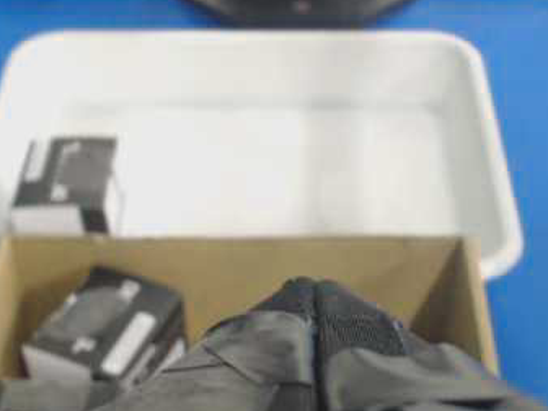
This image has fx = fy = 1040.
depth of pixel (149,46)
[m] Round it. 0.67 meters
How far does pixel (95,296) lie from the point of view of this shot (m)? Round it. 0.48 meters
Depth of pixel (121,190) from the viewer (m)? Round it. 0.57 meters
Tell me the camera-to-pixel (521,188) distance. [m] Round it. 0.62 meters
